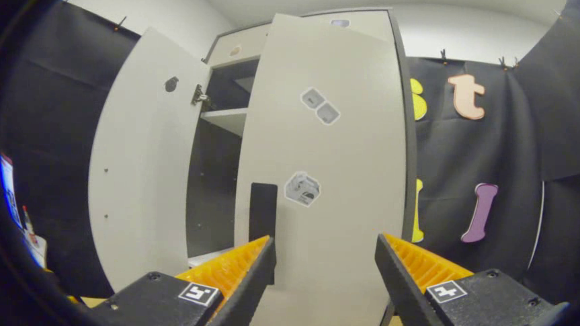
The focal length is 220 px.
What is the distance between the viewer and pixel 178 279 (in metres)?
0.079

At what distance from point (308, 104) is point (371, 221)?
237mm

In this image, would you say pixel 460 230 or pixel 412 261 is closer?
pixel 412 261

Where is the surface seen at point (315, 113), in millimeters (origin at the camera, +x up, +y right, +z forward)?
(91, 41, 341)

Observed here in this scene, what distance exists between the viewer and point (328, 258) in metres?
0.309

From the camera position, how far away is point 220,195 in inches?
25.00

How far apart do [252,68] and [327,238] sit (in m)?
0.505

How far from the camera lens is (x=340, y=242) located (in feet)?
1.014

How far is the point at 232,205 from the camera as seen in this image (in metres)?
0.690

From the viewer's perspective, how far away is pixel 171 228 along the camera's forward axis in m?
0.456

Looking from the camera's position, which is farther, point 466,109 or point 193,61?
point 466,109

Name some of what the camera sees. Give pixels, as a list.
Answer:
- handle (263,214)

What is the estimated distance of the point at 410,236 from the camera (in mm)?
281

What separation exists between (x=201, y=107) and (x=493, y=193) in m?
1.093

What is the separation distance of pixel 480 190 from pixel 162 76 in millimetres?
1115

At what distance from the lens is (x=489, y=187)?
578 millimetres

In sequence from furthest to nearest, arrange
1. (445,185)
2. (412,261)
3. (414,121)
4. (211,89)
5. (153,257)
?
(445,185) > (211,89) > (153,257) > (414,121) > (412,261)

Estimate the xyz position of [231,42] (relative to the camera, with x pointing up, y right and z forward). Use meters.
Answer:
(0.381, -0.180, 0.508)
